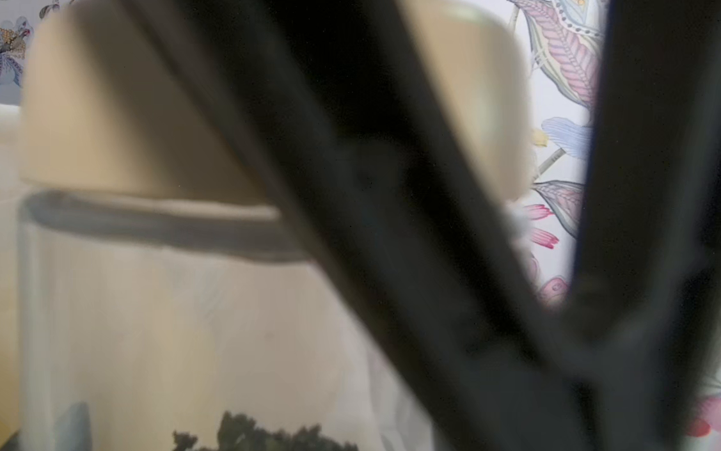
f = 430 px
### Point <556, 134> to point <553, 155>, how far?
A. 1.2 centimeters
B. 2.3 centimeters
B. 2.3 centimeters

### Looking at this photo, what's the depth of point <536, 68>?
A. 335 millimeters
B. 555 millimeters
B. 555 millimeters

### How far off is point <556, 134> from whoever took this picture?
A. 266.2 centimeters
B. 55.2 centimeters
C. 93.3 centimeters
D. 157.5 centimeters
B. 55.2 centimeters

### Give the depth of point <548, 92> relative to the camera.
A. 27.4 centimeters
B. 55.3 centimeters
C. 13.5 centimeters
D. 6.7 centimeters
B. 55.3 centimeters

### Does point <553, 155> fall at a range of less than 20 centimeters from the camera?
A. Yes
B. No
B. No

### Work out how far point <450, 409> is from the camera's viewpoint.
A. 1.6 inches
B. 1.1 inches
A. 1.6 inches

